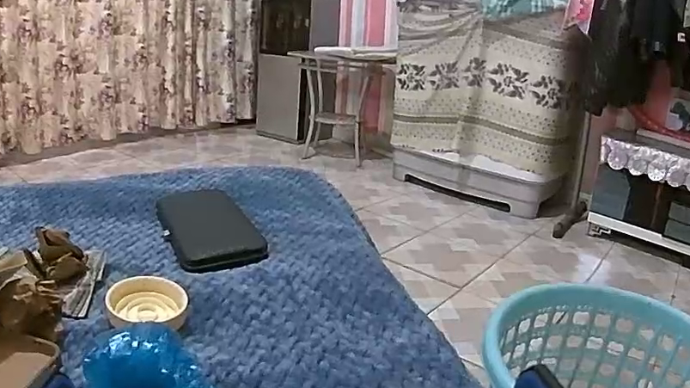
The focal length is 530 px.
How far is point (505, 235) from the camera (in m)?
1.873
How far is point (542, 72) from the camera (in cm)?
184.0
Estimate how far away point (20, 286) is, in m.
0.337
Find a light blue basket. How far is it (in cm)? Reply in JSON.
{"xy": [640, 365], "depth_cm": 40.6}
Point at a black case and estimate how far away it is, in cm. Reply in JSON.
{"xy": [210, 233], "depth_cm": 50.0}
